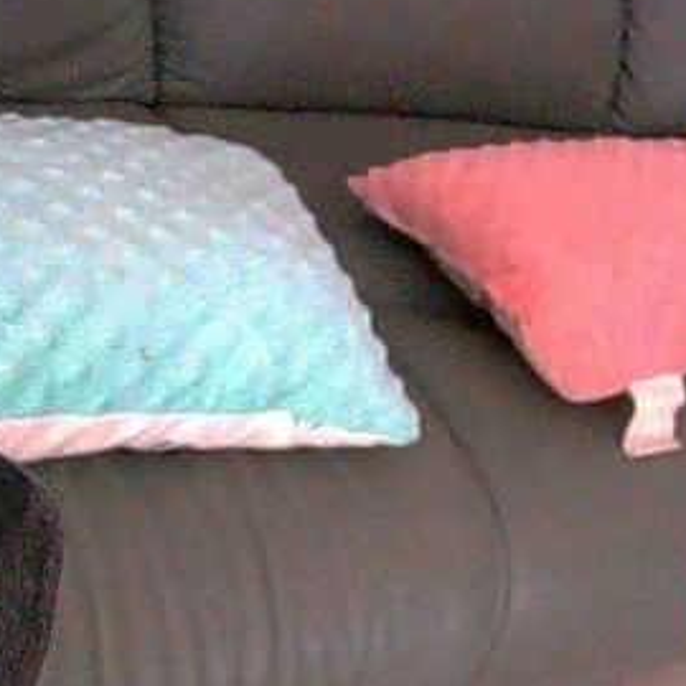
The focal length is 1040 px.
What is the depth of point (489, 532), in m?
0.563
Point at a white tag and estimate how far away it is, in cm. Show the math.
Pixel: (649, 435)
Edge pixels: (650, 455), (658, 377)
Size in the image = sqrt((658 - 650)^2 + (455 - 377)^2) = 78 px
Actual size ≈ 4.8 cm
Depth = focal length * actual size / size in the image = 1040 * 4.8 / 78 = 64.0 cm
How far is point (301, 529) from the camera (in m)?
0.503
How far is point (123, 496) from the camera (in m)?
0.466
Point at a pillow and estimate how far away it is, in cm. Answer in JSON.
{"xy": [638, 262], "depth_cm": 64.2}
